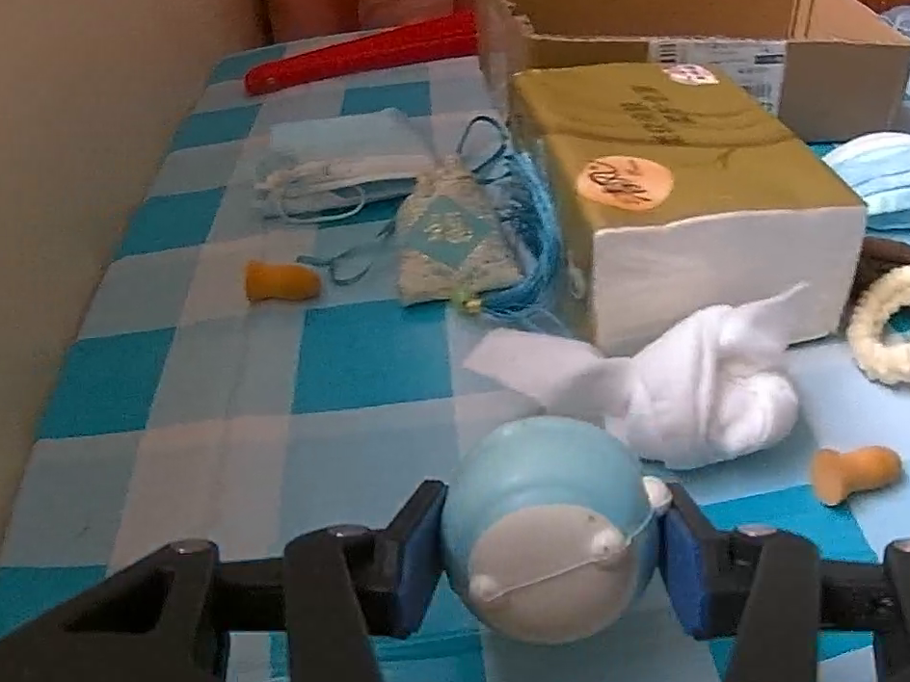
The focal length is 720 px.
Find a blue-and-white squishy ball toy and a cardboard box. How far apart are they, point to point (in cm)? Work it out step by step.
Blue-and-white squishy ball toy: pixel (548, 531), depth ≈ 12.4 cm
Cardboard box: pixel (821, 43), depth ≈ 33.7 cm
Difference in the image plane ≈ 23.2 cm
Depth difference = 33.7 - 12.4 = 21.3 cm
Distance = √(difference in the image plane² + depth difference²) = √(23.2² + 21.3²) = 31.5 cm
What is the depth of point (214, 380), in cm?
24.2
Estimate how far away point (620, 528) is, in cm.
12.6
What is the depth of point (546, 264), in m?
0.251
